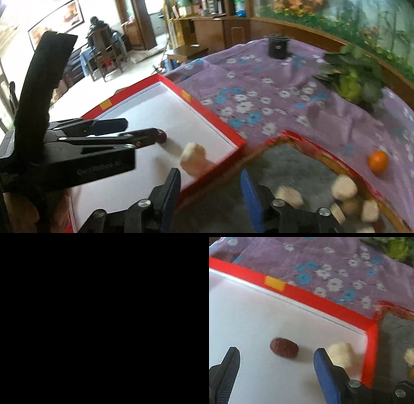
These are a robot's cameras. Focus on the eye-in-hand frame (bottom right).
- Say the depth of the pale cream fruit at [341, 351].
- Estimated at 15.7 centimetres.
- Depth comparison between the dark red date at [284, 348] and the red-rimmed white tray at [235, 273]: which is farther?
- The more distant is the red-rimmed white tray.
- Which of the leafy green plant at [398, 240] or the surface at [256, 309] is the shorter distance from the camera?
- The surface at [256, 309], it seems.
